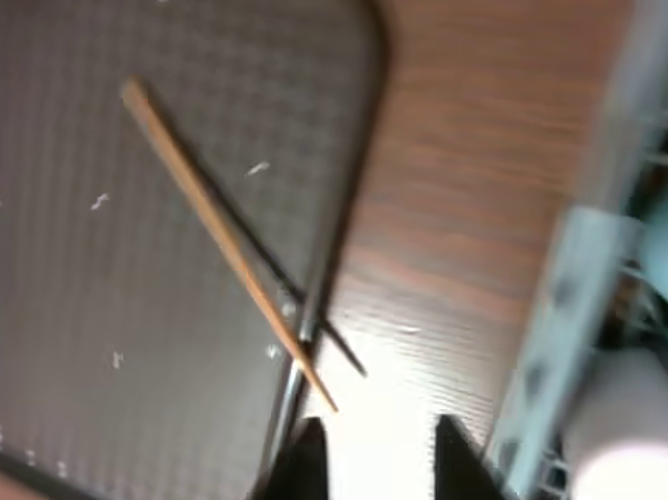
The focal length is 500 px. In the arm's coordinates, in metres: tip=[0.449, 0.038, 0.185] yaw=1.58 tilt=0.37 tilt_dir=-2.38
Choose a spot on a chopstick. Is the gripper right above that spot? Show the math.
Chopstick: pixel (142, 110)
Going straight down, the gripper lands at: (479, 283)
Offset right in the picture ≈ -0.214 m
Offset up in the picture ≈ 0.102 m
Picture right, in the arm's axes = (cos(yaw), sin(yaw)) = (cos(1.58), sin(1.58)) = (-0.009, 1.000)
Picture up, in the arm's axes = (-sin(yaw), cos(yaw)) = (-1.000, -0.009)
Move = offset right × picture right + offset up × picture up = -0.214 × (-0.009, 1.000) + 0.102 × (-1.000, -0.009) = (-0.100, -0.215) m
New position = tip + move = (0.449, 0.038) + (-0.100, -0.215) = (0.349, -0.177) m
Distance to move = √((-0.100)² + (-0.215)²) = 0.237 m
Lined up (within 0.02 m)? 0.237 ≥ 0.02, so no
